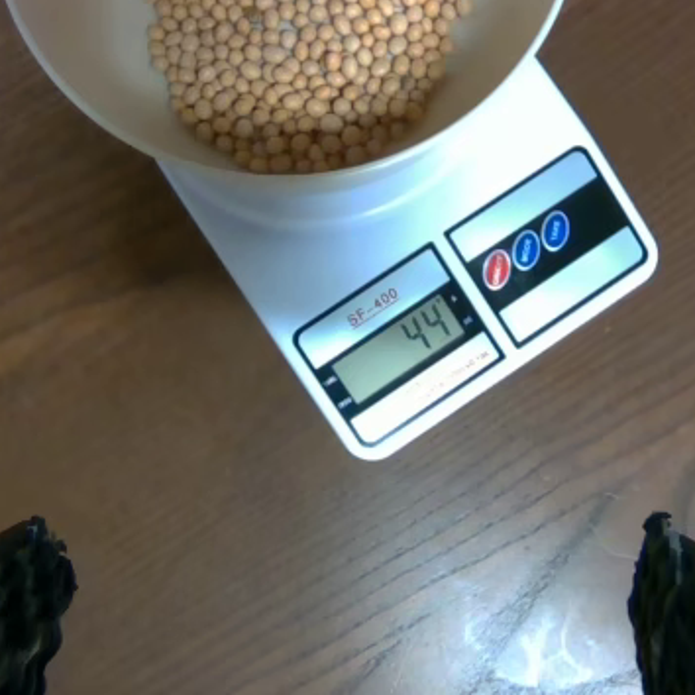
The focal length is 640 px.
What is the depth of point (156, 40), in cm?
23.3
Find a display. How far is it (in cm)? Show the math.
Location: (419, 334)
Endpoints: (344, 383), (452, 314)
Size in the image = √((452 - 344)² + (383 - 314)²) = 128 px
Actual size ≈ 5.1 cm
Distance = focal length · actual size / size in the image = 640 · 5.1 / 128 = 25.5 cm
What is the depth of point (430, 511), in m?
0.27
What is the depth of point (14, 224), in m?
0.27
